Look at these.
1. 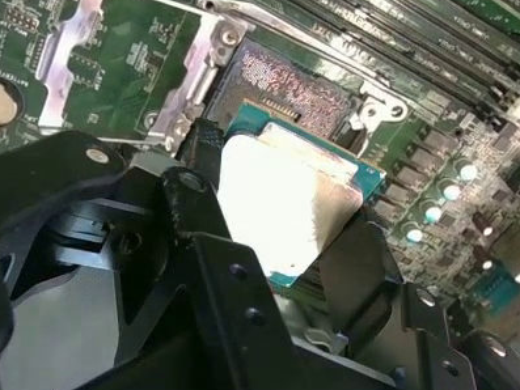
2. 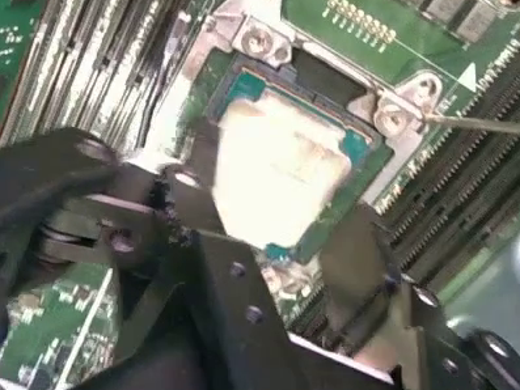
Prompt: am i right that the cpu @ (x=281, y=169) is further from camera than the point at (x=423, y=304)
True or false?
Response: true

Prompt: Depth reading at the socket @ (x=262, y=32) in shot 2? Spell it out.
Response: one hundred forty-five millimetres

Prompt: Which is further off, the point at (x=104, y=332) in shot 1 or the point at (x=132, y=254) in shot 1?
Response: the point at (x=104, y=332) in shot 1

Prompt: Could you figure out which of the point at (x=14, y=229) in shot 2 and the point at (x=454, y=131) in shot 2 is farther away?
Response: the point at (x=454, y=131) in shot 2

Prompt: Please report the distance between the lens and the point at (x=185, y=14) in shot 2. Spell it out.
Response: one hundred forty-four millimetres

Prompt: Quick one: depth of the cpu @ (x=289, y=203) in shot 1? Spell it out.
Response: one hundred forty-five millimetres

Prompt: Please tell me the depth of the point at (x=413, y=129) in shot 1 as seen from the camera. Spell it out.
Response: two hundred forty-two millimetres

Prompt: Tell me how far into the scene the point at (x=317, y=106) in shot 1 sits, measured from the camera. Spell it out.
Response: two hundred thirty-two millimetres

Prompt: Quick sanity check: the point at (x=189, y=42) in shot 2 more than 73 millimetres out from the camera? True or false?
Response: true

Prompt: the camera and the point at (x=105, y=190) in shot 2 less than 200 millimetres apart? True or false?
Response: true

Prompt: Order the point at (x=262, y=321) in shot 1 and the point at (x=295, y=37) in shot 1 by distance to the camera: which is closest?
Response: the point at (x=262, y=321) in shot 1

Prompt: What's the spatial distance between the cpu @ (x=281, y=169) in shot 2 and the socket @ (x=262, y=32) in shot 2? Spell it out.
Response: forty-one millimetres

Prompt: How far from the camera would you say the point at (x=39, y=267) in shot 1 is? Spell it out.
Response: ninety-six millimetres

